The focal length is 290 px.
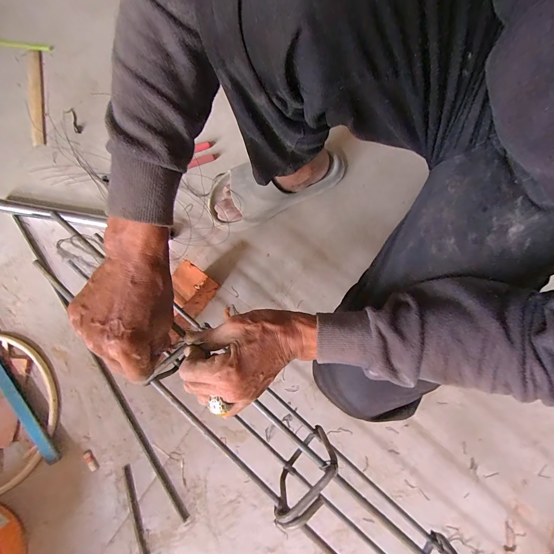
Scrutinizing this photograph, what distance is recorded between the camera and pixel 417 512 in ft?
1.538

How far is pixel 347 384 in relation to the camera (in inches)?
13.15

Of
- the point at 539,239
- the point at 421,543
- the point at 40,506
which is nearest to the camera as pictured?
the point at 539,239

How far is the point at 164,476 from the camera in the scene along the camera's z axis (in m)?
0.475

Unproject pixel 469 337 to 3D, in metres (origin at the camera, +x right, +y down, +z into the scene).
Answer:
(0.167, 0.052, 0.247)

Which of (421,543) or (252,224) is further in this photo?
(252,224)

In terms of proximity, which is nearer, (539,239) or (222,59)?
(222,59)

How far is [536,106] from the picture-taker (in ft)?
0.624

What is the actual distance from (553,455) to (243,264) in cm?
62.6

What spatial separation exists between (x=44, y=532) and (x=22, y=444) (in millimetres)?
140

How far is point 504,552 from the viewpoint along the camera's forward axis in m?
0.454

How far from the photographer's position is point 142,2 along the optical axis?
0.649 feet

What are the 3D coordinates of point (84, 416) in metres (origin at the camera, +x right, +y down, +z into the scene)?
(-0.331, 0.240, 0.492)

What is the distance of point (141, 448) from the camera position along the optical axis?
19.04 inches

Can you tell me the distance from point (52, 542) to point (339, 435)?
1.600 ft

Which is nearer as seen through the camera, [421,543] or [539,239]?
[539,239]

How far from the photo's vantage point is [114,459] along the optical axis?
18.86 inches

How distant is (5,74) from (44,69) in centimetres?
8.4

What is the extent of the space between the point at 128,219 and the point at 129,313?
8.1 cm

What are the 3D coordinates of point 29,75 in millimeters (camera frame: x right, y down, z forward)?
(-532, -434, 614)

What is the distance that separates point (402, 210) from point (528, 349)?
0.392m

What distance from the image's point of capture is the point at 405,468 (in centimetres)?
47.9

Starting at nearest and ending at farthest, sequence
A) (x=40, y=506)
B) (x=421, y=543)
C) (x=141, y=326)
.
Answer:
(x=141, y=326), (x=421, y=543), (x=40, y=506)
